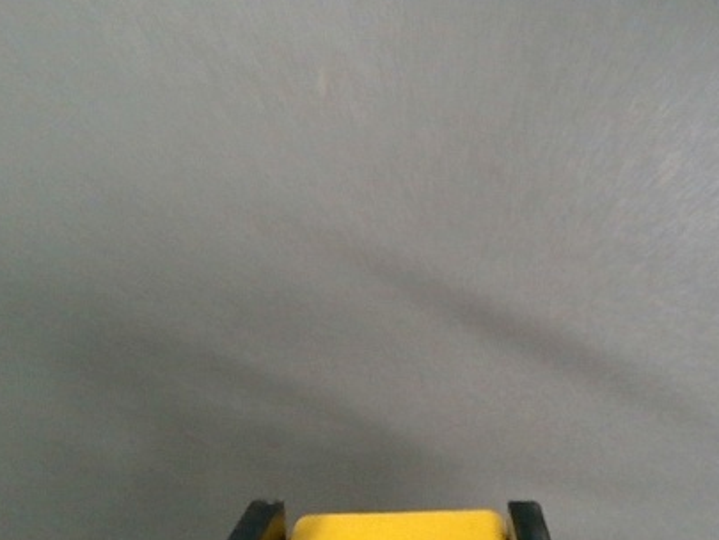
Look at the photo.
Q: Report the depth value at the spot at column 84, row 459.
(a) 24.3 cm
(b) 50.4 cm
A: a
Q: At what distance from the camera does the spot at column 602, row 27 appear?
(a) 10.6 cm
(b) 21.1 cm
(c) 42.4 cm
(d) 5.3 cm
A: b
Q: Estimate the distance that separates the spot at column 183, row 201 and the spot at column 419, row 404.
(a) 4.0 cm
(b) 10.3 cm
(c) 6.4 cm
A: b
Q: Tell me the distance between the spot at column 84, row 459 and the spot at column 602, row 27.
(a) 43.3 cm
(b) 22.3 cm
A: b
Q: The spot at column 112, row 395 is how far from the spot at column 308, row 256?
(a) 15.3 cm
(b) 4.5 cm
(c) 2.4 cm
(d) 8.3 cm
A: d
